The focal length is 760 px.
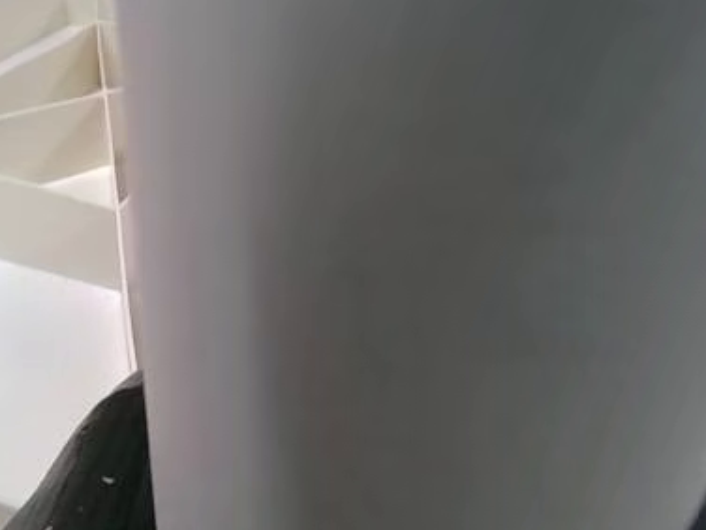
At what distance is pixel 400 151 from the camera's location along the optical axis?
0.05 m

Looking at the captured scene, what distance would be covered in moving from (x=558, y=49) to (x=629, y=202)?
0.035 ft

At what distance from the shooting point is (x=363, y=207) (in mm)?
49

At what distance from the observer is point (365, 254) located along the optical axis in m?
0.05

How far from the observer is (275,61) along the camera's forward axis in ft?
0.15

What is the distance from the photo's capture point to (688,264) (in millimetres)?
52

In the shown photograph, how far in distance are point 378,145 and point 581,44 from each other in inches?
0.49

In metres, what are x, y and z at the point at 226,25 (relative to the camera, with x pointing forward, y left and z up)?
(0.047, 0.008, 0.015)

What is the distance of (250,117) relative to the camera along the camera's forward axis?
0.05 meters

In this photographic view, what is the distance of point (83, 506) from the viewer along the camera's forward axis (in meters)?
0.06

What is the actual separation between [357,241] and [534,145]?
12 mm

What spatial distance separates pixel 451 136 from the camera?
46 mm

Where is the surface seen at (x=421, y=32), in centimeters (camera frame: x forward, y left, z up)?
(4.4, -0.4, 1.3)

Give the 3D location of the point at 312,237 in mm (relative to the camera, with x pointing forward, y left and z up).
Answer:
(50, 3, 2)

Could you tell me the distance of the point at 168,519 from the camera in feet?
0.19
